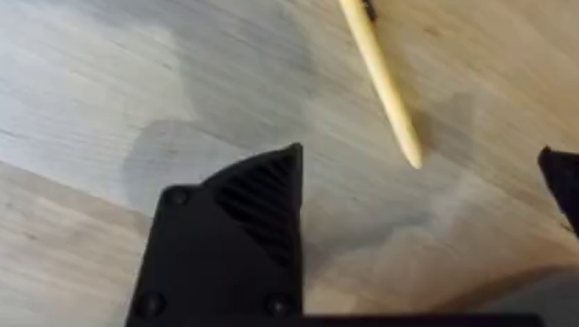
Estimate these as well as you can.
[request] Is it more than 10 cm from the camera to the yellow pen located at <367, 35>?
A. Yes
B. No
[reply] A
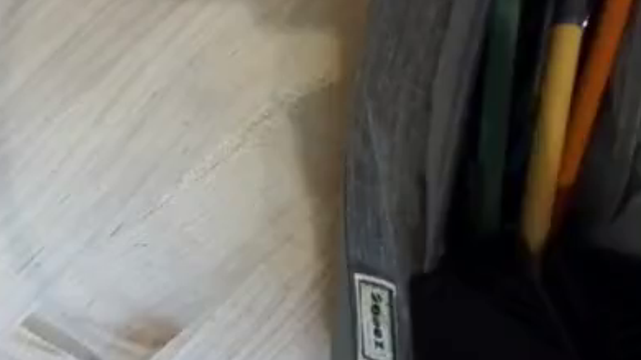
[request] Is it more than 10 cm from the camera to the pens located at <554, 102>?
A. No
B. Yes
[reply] B
